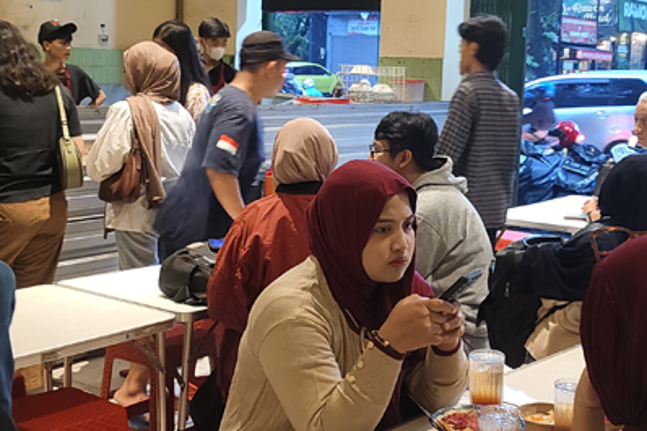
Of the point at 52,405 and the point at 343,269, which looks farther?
the point at 52,405

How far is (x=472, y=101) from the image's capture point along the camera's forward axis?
4649 mm

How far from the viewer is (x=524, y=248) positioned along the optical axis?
116 inches

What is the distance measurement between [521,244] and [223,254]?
92cm

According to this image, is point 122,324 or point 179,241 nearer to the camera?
point 122,324

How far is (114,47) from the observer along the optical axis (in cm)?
786

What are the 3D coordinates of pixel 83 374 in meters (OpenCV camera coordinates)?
(-1.19, 0.79, 4.69)

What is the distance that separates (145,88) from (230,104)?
55cm

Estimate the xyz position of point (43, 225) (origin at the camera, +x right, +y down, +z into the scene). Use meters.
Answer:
(-1.15, 0.04, 3.84)

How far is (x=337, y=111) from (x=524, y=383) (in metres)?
3.75

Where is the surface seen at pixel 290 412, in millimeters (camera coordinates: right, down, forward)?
(-71, 410, 2002)

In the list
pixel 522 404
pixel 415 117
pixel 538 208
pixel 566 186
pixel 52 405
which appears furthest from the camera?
pixel 566 186

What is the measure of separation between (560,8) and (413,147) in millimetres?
4365

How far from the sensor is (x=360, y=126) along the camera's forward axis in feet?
20.4

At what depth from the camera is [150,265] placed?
4044 millimetres

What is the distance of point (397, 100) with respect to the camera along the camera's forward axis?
22.7 ft

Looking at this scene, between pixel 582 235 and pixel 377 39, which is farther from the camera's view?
pixel 377 39

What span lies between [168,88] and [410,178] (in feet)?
4.19

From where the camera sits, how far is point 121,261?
14.2 feet

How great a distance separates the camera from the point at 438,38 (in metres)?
7.02

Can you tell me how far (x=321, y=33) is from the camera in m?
8.42

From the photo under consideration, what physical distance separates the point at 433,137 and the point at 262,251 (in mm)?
945

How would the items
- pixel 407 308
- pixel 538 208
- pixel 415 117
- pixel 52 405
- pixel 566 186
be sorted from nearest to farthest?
pixel 407 308, pixel 52 405, pixel 415 117, pixel 538 208, pixel 566 186
